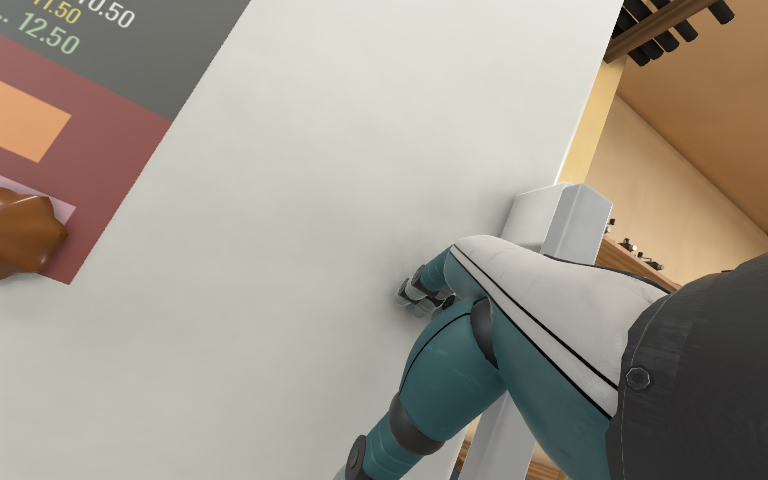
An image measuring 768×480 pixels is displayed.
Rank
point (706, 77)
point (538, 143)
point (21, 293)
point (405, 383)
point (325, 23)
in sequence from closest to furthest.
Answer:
point (405, 383) < point (21, 293) < point (325, 23) < point (538, 143) < point (706, 77)

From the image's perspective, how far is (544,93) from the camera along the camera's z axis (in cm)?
27.2

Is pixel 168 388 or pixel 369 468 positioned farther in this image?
pixel 168 388

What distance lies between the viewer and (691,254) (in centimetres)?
163.7

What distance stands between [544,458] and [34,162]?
1766mm

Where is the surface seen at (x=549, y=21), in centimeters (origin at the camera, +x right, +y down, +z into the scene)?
(16.5, -21.7, 27.8)

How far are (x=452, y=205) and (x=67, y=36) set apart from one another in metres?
0.282

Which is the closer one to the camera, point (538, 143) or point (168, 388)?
point (168, 388)

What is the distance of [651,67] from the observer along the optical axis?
4.185ft

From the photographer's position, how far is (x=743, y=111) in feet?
4.206

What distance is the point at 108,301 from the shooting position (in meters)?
0.174

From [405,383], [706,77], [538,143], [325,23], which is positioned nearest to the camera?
[405,383]

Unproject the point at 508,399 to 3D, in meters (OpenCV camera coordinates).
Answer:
(0.075, 0.096, 0.169)

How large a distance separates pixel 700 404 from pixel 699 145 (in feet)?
7.578

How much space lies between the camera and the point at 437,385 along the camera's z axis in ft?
0.280

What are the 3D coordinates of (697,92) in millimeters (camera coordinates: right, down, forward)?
(1446, -681, 1290)

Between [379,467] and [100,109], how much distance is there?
254 mm

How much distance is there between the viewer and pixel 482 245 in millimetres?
112

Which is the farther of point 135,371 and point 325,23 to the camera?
point 325,23

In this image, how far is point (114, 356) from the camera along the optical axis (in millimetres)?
173

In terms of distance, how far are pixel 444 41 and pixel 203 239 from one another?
0.831 ft

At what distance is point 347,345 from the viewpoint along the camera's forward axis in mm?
211

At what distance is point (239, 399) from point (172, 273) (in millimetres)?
96
